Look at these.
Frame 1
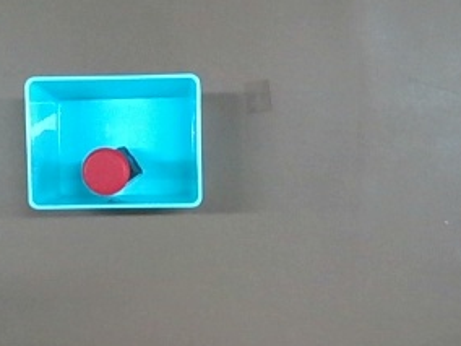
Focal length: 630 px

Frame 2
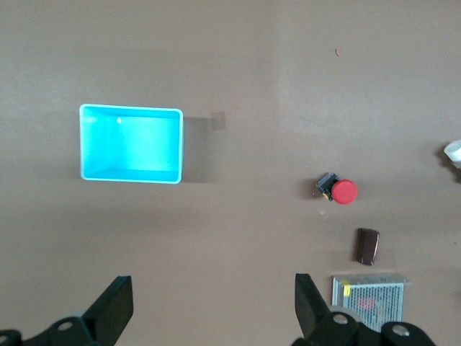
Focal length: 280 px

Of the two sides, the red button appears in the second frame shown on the right.
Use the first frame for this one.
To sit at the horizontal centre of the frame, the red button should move right.
